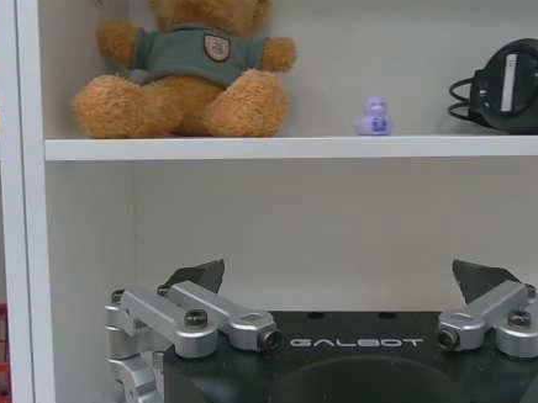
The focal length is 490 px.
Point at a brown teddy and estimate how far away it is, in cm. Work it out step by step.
Position in the image: (211, 84)
Endpoints: (101, 52), (294, 50)
Apparent span = sqrt((294 - 101)**2 + (52 - 50)**2) = 193 px
Physical span ~ 22.2 cm
Distance = focal length * physical span / apparent span = 490 * 22.2 / 193 = 56.4 cm
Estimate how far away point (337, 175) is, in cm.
68.0
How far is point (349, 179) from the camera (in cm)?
68.1
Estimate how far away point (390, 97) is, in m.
0.68
